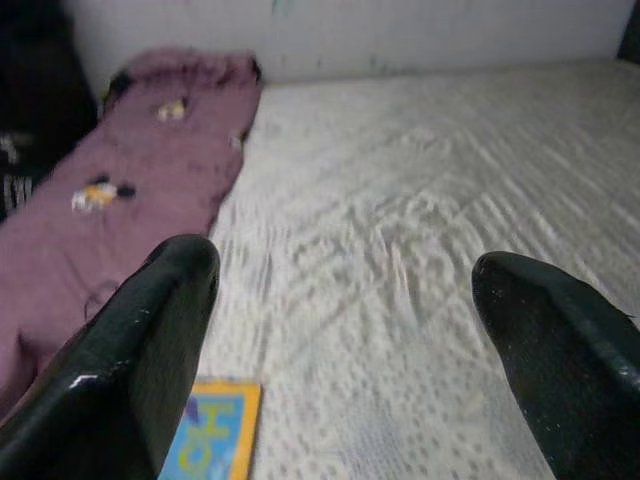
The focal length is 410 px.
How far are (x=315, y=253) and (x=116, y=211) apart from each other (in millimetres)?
395

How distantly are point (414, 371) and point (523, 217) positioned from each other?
375 millimetres

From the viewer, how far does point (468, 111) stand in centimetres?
109.0

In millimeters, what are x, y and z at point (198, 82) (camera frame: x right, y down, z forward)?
(-386, -493, 1269)

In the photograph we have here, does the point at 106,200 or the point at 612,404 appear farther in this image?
the point at 106,200

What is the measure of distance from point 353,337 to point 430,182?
1.344ft

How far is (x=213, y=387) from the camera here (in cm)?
45.8

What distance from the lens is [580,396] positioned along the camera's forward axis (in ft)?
0.21

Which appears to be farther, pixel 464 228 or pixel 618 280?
pixel 464 228

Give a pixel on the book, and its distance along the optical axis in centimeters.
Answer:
(213,436), 41.4 centimeters

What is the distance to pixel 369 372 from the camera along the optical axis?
0.47 m

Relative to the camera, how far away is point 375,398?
1.462 ft

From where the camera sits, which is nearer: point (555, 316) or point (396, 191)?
point (555, 316)

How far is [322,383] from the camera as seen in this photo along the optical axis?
465 millimetres

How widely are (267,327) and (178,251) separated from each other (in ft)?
1.52

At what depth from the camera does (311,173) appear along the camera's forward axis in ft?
2.84

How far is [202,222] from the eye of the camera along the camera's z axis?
27.83 inches

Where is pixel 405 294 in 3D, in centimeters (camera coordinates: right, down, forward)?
(11.6, 7.5, 56.6)
